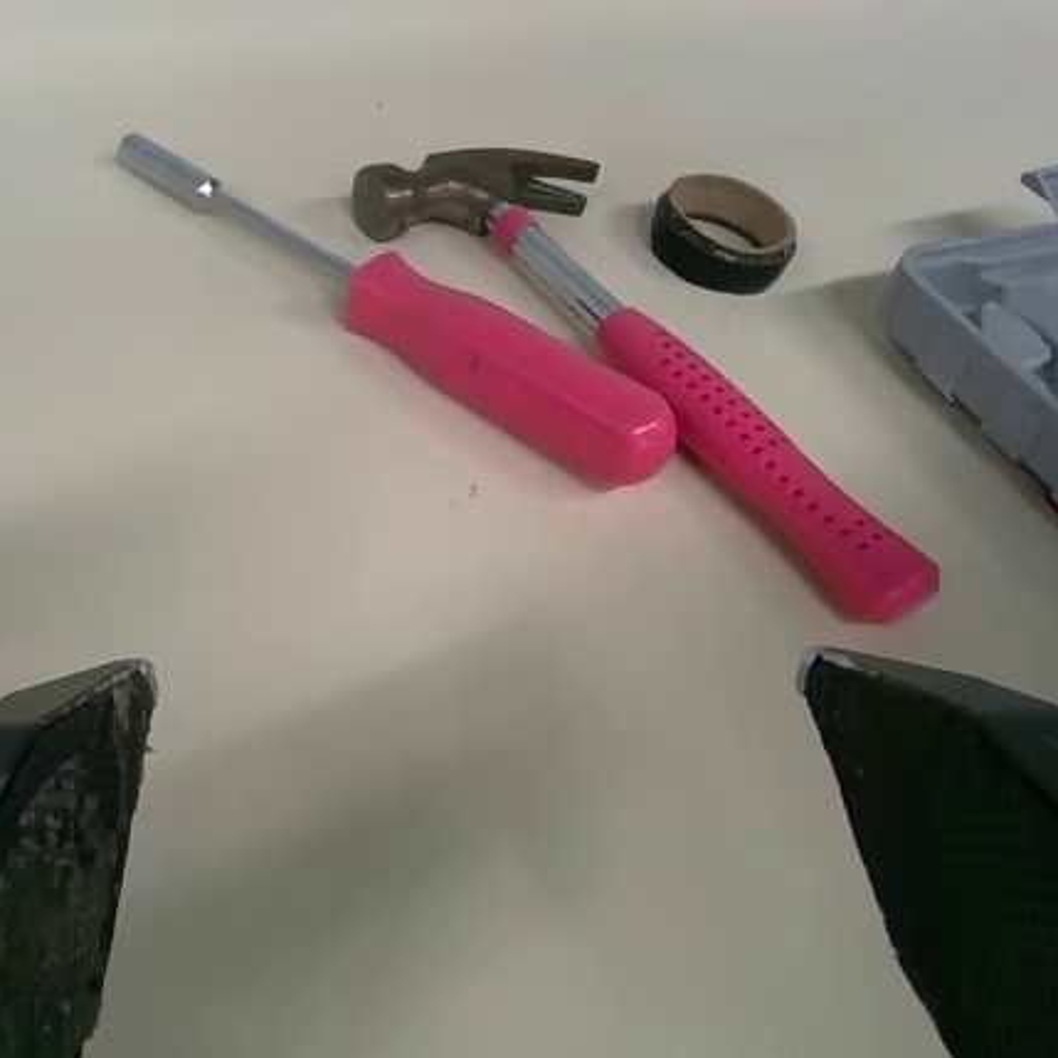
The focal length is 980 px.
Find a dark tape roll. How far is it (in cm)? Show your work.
Position in the image: (699, 198)
Endpoints: (657, 208), (788, 260)
Size in pixels = √((788 - 657)² + (260 - 208)²) = 141 px
Physical size ≈ 3.8 cm
Depth = focal length · physical size / size in pixels = 980 · 3.8 / 141 = 26.4 cm
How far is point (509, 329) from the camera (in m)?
0.22
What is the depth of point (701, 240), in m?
0.27
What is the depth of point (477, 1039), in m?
0.14
